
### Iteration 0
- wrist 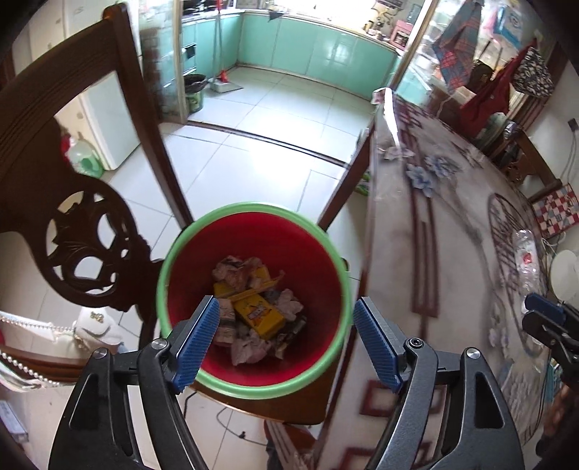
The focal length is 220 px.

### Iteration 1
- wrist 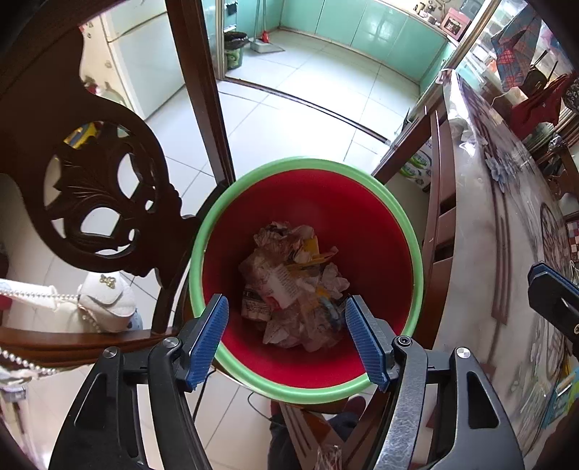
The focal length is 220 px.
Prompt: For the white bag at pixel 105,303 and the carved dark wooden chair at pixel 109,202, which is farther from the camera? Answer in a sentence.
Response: The white bag is farther.

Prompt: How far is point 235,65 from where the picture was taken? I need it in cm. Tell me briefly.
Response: About 123.1cm from the camera.

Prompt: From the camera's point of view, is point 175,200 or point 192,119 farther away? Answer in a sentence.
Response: It's point 192,119.

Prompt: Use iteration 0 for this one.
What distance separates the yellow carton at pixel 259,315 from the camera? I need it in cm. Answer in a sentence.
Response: The depth is 38.8cm.

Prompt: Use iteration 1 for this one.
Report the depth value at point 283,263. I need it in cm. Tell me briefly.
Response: About 33.7cm from the camera.

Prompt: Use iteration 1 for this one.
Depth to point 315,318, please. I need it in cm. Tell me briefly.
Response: 32.7cm.

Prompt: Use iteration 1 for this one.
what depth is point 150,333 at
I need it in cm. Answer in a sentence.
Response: That's 29.5cm.

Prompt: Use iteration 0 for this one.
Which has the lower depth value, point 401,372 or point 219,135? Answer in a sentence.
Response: It looks like point 401,372 is nearer.

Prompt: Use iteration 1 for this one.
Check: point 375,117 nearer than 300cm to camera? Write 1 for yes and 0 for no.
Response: 1

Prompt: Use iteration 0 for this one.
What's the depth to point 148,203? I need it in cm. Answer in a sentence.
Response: The camera is 101.5cm from point 148,203.

